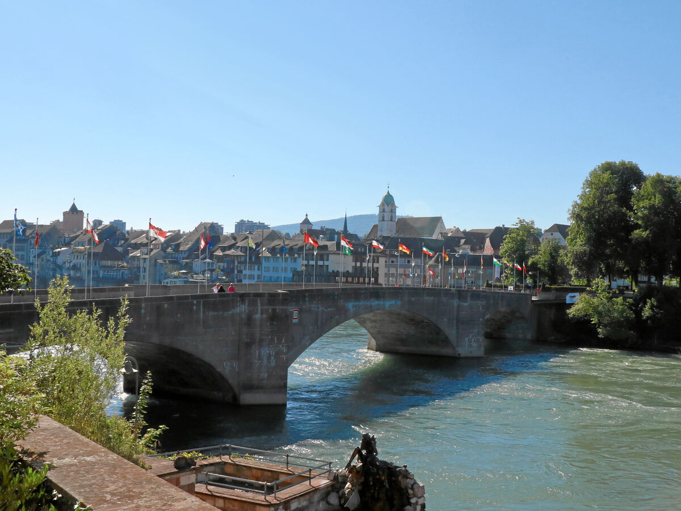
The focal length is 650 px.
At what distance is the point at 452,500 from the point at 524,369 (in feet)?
96.3

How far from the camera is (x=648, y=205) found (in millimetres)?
63562

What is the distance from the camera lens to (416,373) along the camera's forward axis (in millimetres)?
47375

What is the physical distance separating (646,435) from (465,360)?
24.8 metres

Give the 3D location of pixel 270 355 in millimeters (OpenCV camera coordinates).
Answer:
(-3619, 5173, 33750)

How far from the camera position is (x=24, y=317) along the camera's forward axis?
2311cm

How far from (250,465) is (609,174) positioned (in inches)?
2441

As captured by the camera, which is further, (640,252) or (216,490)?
(640,252)

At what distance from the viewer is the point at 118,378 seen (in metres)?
13.2

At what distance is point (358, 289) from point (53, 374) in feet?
109

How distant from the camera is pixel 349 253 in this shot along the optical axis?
4953cm

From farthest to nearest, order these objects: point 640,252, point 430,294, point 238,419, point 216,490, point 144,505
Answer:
point 640,252
point 430,294
point 238,419
point 216,490
point 144,505

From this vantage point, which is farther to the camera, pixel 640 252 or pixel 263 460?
pixel 640 252

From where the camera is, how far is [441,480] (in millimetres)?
22672

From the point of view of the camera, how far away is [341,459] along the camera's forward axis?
24453 millimetres

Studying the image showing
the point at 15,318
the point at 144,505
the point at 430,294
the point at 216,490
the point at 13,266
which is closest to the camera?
the point at 144,505

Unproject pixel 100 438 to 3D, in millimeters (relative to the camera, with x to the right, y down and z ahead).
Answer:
(-3861, 2940, 10500)

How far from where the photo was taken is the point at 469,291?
5656 cm

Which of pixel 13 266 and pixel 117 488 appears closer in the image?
pixel 117 488

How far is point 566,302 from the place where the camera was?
69.8m

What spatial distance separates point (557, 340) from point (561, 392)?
3024 centimetres

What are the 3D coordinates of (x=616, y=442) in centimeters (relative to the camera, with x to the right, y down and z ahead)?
(1186, 803, 2808)

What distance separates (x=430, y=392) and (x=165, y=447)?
721 inches
